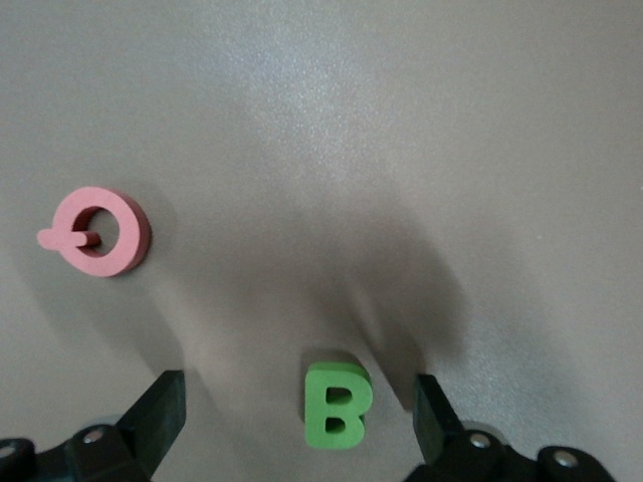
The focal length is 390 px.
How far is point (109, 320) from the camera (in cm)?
15.1
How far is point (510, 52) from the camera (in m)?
0.131
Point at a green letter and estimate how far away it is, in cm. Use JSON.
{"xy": [338, 387], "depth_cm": 14.1}
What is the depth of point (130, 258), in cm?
14.0
